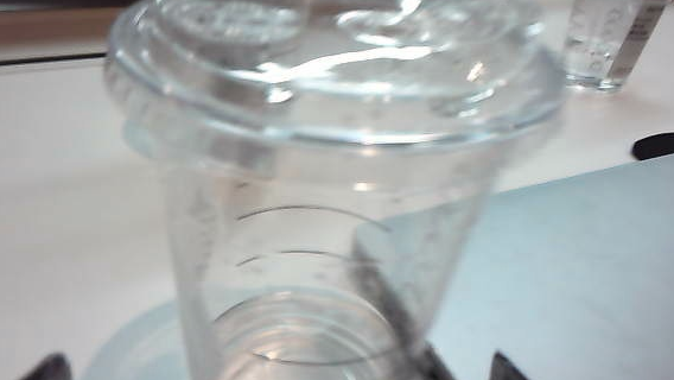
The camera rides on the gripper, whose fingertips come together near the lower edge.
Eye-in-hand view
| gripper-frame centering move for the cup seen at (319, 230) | 0.1 inches to the right, then 3.9 inches down |
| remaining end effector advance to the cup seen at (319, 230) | 6.9 inches |
